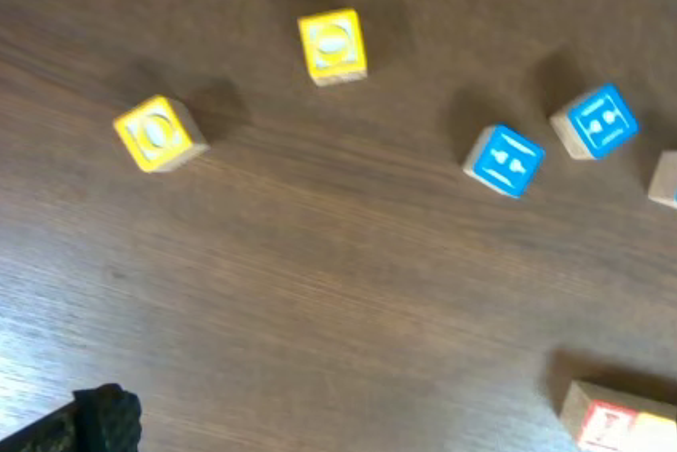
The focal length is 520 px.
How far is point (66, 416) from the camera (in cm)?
7.6
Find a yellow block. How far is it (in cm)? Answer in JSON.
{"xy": [331, 29], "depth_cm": 26.9}
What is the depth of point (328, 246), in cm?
31.4
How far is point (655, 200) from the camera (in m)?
0.318
